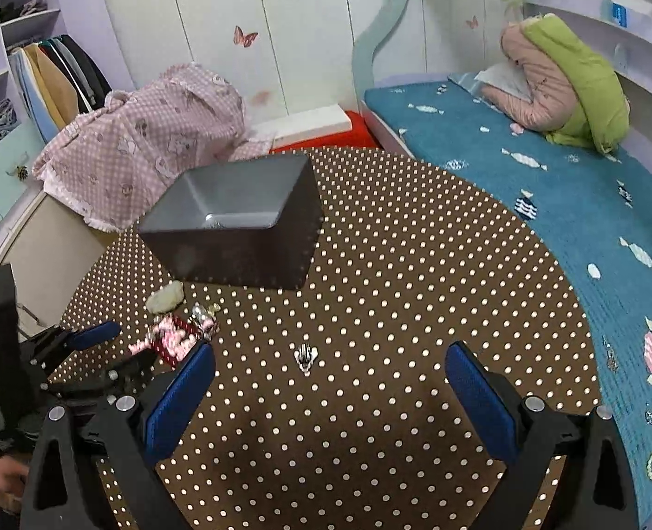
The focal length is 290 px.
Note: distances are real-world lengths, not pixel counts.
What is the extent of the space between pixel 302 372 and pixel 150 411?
0.126 metres

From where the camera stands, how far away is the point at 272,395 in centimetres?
17.2

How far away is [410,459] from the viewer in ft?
0.426

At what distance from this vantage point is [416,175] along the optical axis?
0.295 meters

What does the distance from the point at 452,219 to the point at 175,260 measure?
0.253 meters

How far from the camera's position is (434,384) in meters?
0.156

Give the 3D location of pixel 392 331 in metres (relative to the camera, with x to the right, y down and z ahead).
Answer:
(0.045, 0.045, 0.187)

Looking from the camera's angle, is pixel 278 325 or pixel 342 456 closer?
pixel 342 456

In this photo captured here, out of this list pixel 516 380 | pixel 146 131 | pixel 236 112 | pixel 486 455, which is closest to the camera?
pixel 486 455

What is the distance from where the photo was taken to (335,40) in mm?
1097

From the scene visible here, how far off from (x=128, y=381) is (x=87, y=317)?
16.4 cm

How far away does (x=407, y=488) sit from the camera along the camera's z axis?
0.387 ft

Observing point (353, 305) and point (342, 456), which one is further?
point (353, 305)

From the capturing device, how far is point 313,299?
21.6 cm

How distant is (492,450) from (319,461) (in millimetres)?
111

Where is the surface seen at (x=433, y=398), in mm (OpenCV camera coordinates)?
(65, 81, 151)

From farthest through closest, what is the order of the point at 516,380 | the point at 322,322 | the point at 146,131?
the point at 146,131 > the point at 322,322 > the point at 516,380

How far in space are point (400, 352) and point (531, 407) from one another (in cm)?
11.9

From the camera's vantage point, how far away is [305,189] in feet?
0.728

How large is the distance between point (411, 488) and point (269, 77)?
1555 millimetres

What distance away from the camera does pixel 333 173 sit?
0.324 m

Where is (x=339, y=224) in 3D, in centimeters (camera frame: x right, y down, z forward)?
(1.3, -3.8, 26.5)

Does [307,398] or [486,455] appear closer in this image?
[486,455]
